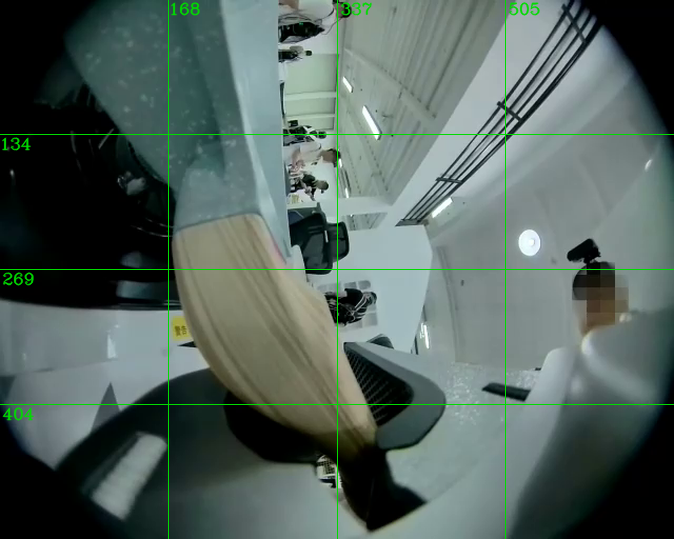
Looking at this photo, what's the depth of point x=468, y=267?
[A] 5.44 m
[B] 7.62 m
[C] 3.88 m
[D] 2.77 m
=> C
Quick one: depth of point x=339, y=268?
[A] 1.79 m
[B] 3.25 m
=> B
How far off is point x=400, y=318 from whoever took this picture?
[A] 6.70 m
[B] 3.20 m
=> B
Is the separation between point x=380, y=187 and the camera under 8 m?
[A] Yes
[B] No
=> A
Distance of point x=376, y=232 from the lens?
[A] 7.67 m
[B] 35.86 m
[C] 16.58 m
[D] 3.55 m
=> D
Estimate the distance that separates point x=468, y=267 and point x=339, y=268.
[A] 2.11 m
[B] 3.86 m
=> B
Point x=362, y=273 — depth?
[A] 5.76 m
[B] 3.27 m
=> B
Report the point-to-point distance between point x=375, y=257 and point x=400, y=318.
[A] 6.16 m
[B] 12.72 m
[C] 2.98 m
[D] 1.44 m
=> D
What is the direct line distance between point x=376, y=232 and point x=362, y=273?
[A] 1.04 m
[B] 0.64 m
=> A
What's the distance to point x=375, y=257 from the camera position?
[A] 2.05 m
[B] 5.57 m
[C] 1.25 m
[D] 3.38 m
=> D
